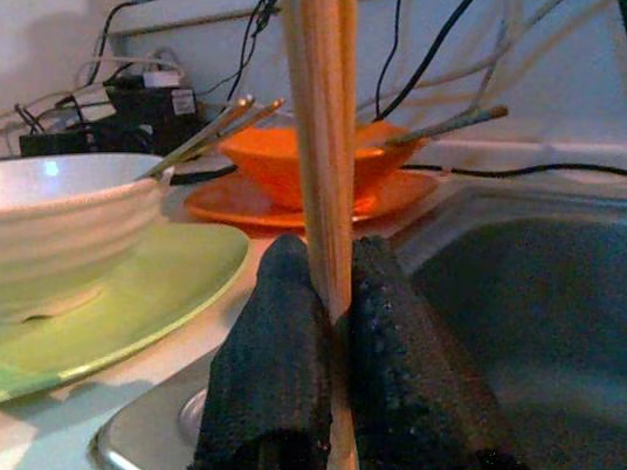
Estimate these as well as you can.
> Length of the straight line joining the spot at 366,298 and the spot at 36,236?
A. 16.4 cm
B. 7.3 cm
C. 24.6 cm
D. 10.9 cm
A.
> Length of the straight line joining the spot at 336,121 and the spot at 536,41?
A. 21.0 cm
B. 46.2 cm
B.
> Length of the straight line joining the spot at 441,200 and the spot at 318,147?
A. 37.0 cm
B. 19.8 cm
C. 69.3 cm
A.
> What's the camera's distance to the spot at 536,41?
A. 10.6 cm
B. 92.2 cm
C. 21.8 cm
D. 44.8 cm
D.
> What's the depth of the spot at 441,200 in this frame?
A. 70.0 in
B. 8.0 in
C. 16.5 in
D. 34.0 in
C.
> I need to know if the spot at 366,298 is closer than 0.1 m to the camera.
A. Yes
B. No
A.
